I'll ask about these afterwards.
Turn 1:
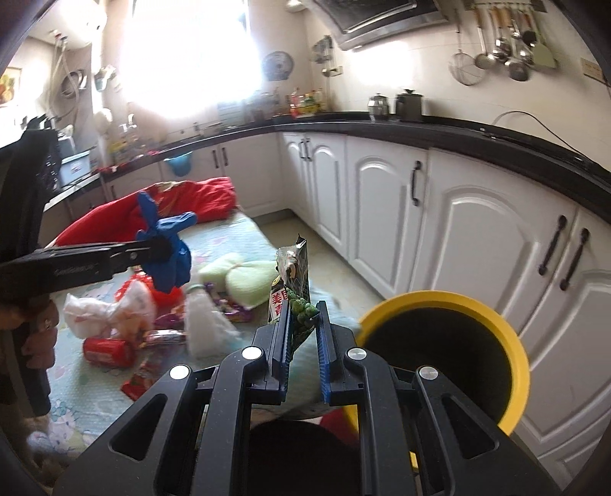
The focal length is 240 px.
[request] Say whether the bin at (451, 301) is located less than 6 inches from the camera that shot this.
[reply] No.
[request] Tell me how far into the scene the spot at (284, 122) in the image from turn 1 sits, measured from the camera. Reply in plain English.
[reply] 62.2 inches.
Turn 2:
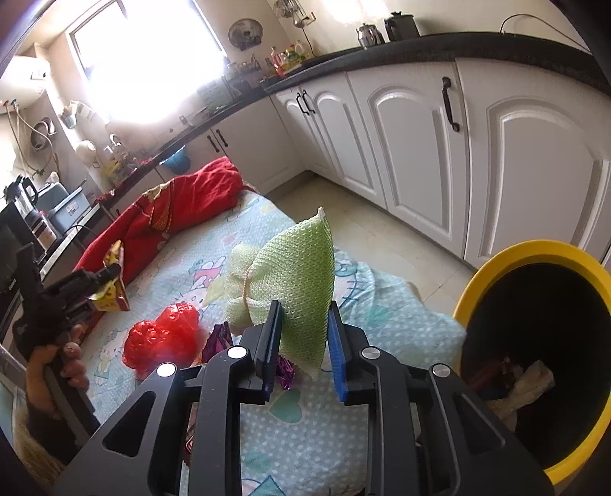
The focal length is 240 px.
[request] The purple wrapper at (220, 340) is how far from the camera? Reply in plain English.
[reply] Depth: 6.4 inches.
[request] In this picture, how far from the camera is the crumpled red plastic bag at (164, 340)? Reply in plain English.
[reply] Estimated at 7.2 inches.
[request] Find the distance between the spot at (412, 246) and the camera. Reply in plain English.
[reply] 34.8 inches or so.
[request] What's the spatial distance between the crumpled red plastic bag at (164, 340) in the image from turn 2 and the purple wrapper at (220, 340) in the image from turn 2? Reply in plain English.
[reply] 2.9 inches
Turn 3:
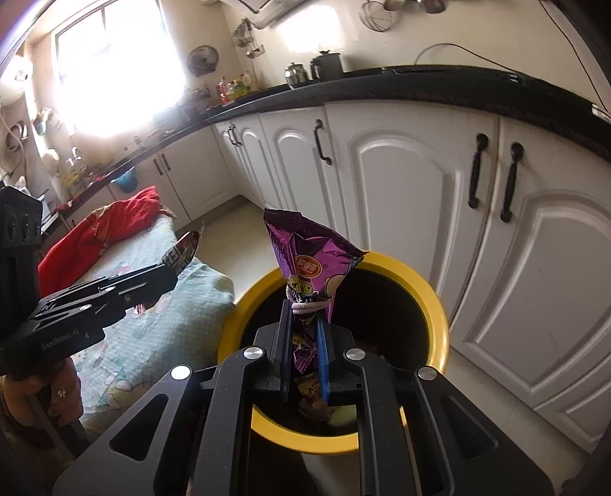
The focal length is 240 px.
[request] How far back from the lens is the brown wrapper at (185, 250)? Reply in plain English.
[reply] Close to 5.9 inches.
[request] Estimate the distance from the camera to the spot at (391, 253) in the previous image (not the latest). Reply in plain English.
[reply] Roughly 35.9 inches.
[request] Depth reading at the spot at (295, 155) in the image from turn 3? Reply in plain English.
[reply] Close to 28.5 inches.
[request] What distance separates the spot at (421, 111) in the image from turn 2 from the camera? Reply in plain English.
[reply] The depth is 17.5 inches.
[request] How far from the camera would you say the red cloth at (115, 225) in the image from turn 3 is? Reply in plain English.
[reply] The red cloth at (115, 225) in the image from turn 3 sits about 19.5 inches away.
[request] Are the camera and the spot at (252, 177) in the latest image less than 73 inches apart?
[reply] Yes.
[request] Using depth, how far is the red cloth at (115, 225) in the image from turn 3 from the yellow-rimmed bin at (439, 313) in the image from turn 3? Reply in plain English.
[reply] Just about 29.2 inches.
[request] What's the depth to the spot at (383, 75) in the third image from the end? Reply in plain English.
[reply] Roughly 41.8 inches from the viewpoint.
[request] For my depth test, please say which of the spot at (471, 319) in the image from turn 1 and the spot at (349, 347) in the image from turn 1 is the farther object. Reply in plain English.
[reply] The spot at (471, 319) in the image from turn 1, it's more distant.
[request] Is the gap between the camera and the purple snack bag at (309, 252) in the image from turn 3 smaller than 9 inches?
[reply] Yes.
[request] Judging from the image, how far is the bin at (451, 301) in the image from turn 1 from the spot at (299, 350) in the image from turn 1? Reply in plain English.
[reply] Around 10.0 inches, point to point.
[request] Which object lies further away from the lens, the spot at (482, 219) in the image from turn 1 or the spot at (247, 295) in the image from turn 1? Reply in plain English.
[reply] I'd go with the spot at (482, 219) in the image from turn 1.
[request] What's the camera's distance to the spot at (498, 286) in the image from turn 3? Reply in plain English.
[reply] The camera is 12.8 inches from the spot at (498, 286) in the image from turn 3.
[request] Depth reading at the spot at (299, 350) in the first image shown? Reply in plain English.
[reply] 8.9 inches, roughly.
